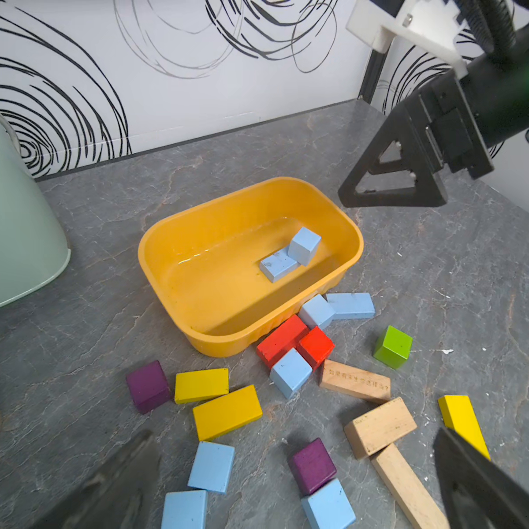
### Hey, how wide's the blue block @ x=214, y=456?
About 3.0 cm.

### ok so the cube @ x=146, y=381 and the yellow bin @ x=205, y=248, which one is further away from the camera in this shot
The yellow bin, I'd say.

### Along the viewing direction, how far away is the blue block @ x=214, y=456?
Approximately 24.2 cm.

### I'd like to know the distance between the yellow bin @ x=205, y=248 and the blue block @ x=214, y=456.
It comes to 23.1 cm.

